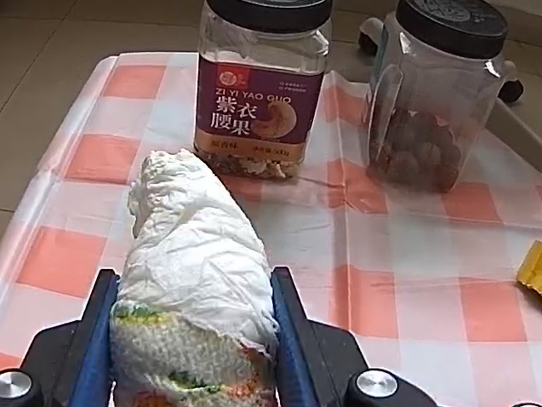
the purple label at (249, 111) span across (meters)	0.09
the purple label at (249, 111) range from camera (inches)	16
